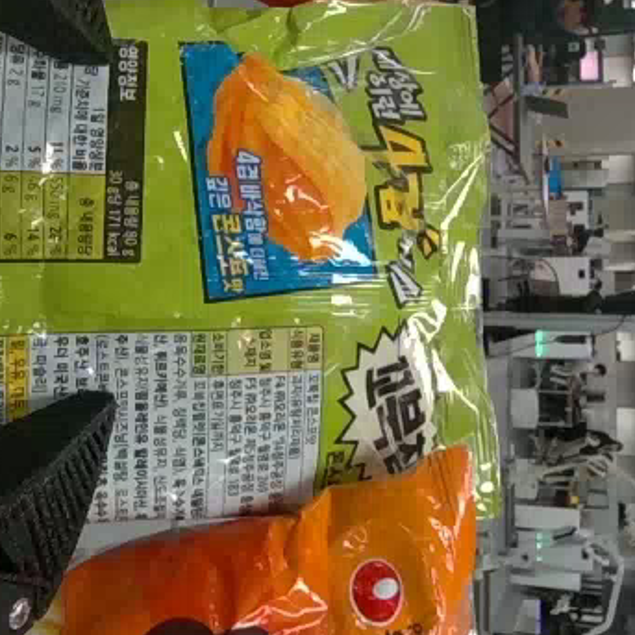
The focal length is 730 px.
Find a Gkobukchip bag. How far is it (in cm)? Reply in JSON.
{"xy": [215, 228], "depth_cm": 19.0}
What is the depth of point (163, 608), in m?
0.177
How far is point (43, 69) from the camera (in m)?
0.179
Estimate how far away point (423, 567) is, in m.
0.188
